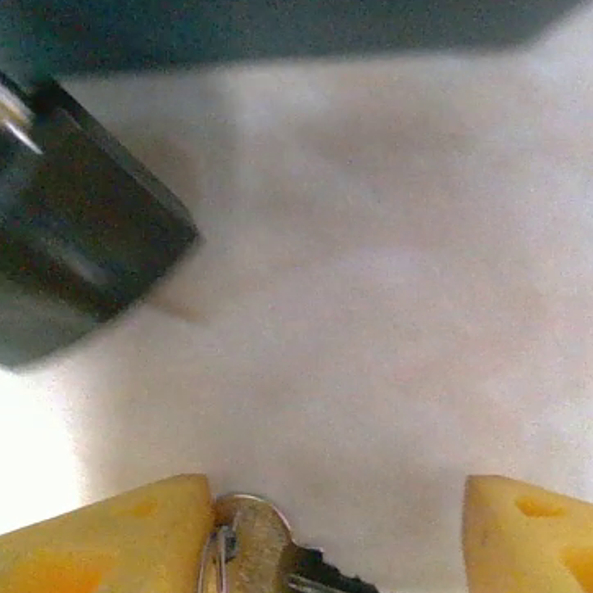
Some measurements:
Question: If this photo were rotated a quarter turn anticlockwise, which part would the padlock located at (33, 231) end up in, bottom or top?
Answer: bottom

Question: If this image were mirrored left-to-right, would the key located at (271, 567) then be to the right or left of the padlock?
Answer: left

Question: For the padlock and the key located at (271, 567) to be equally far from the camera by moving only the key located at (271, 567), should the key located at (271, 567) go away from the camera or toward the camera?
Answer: toward the camera

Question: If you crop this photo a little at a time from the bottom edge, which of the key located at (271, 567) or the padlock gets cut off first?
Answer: the key

